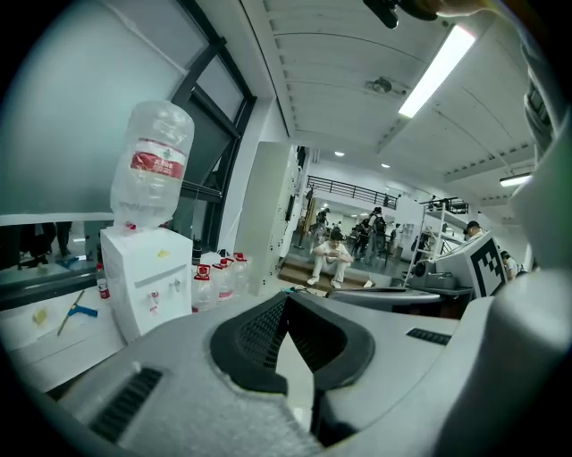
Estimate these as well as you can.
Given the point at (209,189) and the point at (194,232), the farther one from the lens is the point at (194,232).
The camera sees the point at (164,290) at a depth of 0.41 meters.
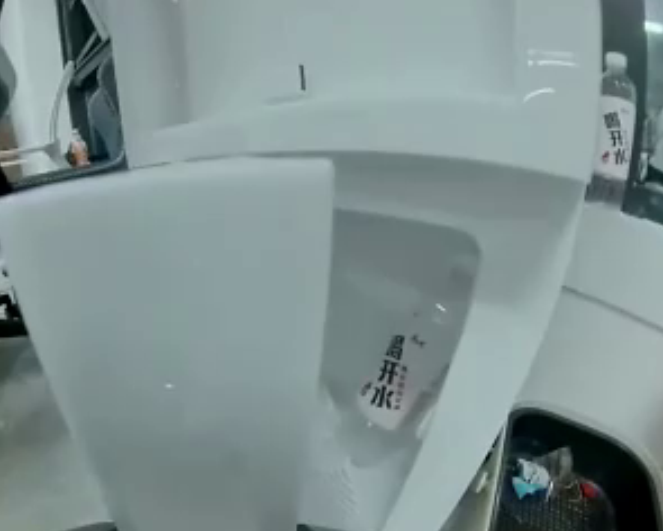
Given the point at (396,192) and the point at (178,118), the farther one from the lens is the point at (178,118).
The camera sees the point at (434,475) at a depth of 0.20 meters.
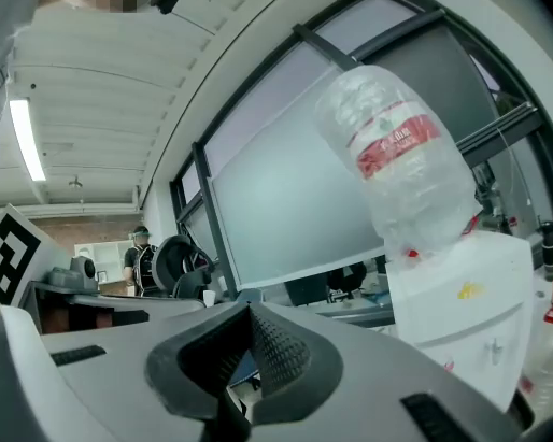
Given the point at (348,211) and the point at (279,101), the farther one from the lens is the point at (279,101).
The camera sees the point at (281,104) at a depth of 1.18 meters.
